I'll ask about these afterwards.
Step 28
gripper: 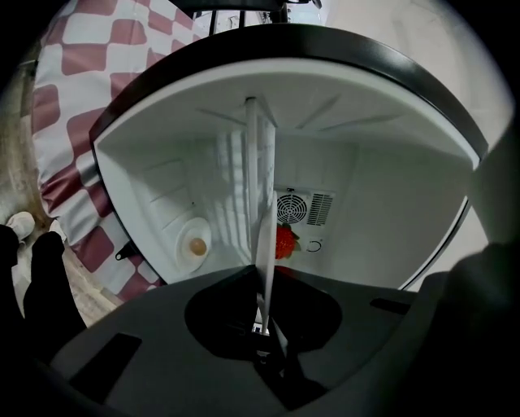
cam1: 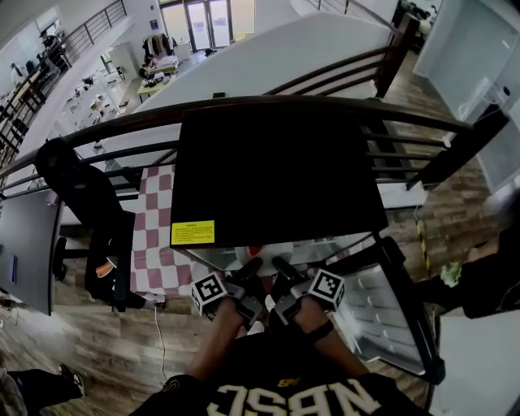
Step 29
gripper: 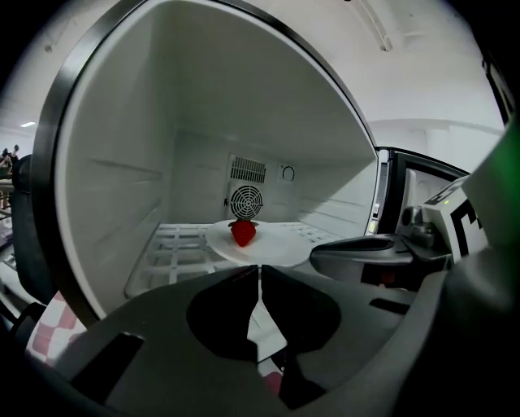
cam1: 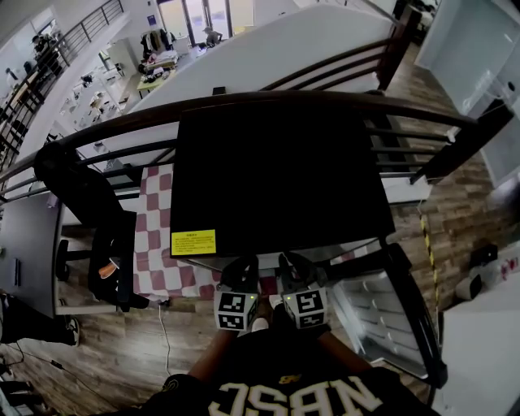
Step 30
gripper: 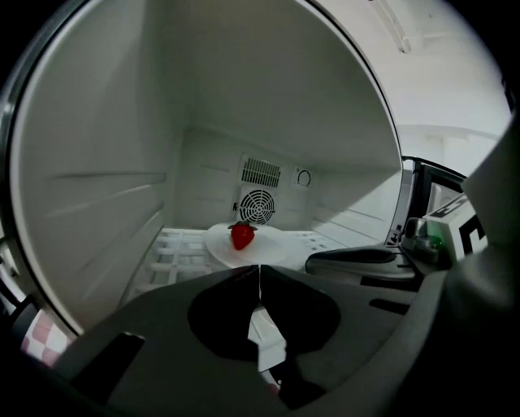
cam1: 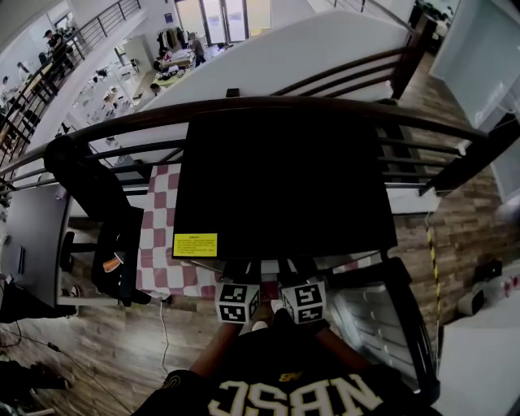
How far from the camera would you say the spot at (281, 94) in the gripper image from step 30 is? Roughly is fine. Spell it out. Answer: Ninety millimetres.
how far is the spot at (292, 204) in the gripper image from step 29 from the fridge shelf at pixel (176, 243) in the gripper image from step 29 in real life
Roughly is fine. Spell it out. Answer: Three hundred nine millimetres.
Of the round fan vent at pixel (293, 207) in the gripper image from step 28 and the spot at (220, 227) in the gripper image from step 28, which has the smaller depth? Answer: The round fan vent at pixel (293, 207) in the gripper image from step 28.
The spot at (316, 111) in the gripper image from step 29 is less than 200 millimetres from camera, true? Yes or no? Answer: Yes.
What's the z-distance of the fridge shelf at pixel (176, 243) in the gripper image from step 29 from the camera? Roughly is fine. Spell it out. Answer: One hundred thirty-nine millimetres.
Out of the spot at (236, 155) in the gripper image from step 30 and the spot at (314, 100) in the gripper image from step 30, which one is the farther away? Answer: The spot at (236, 155) in the gripper image from step 30.
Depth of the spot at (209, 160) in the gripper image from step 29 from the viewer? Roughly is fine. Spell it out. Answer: Two hundred eighteen millimetres.
